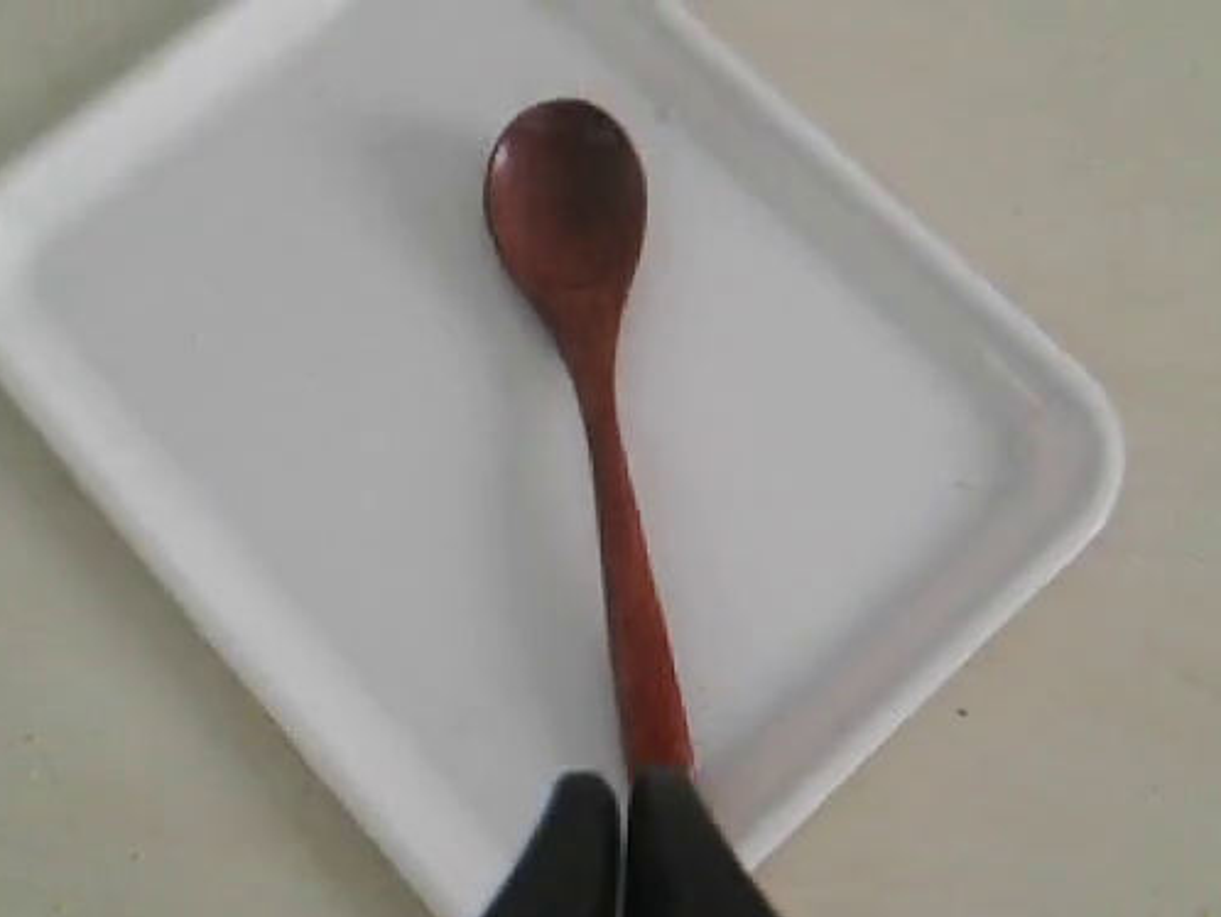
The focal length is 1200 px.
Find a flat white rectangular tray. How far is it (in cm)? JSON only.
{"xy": [167, 369], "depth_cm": 31.5}
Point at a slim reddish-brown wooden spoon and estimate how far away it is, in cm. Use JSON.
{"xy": [611, 467], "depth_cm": 29.9}
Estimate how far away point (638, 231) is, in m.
0.309
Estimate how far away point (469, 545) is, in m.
0.299
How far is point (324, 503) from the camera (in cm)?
30.3
